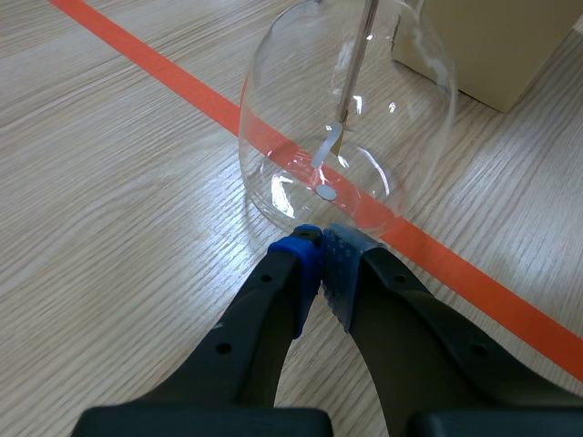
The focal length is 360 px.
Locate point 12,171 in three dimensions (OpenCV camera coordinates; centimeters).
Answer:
(-15.2, -2.9, 19.0)

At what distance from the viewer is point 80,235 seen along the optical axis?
173 millimetres

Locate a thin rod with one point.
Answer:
(357, 55)

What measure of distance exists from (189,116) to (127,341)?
5.51 inches

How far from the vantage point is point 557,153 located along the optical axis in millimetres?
237

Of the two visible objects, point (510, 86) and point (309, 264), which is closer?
point (309, 264)

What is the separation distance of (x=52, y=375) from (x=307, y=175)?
147 mm

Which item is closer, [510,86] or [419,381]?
[419,381]

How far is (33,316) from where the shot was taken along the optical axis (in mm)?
151

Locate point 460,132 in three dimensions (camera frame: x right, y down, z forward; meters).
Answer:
(0.112, -0.063, 0.240)

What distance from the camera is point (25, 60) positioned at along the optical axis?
241 mm

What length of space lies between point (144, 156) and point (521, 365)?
20.0cm

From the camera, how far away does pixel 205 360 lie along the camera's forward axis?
64mm

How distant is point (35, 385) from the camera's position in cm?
13.7

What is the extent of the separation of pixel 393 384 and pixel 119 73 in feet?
0.835

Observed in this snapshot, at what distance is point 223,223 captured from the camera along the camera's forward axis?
0.184 meters

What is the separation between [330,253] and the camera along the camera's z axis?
11.8cm

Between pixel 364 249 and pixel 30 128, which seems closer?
pixel 364 249
